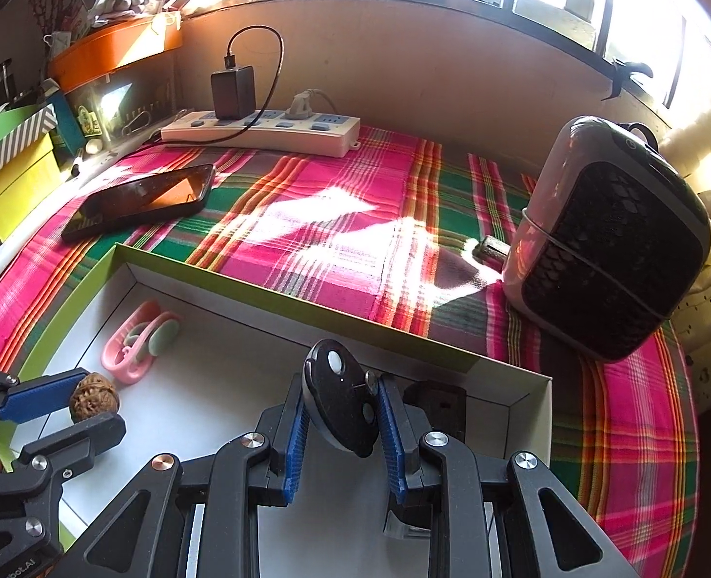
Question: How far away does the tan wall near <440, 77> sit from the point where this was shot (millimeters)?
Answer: 316 millimeters.

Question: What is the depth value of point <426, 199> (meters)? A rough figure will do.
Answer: 0.25 meters.

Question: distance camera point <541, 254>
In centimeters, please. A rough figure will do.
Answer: 14 centimeters.

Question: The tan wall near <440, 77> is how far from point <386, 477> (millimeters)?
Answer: 428 millimeters.

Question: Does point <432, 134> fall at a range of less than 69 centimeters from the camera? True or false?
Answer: True.

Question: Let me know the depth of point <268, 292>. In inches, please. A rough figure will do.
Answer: 5 inches.

